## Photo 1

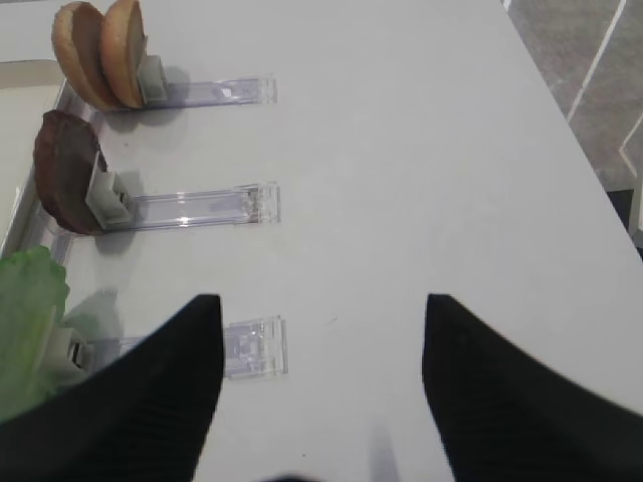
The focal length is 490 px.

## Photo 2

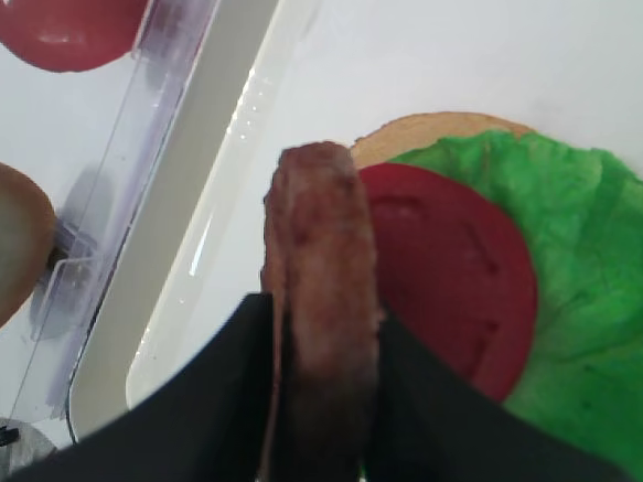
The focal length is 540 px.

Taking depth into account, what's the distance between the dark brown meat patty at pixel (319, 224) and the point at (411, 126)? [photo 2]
9.6 centimeters
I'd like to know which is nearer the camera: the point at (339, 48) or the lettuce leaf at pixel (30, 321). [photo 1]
the lettuce leaf at pixel (30, 321)
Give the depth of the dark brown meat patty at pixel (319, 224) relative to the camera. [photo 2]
8.7 centimeters
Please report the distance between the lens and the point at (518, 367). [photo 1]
8.4 centimeters
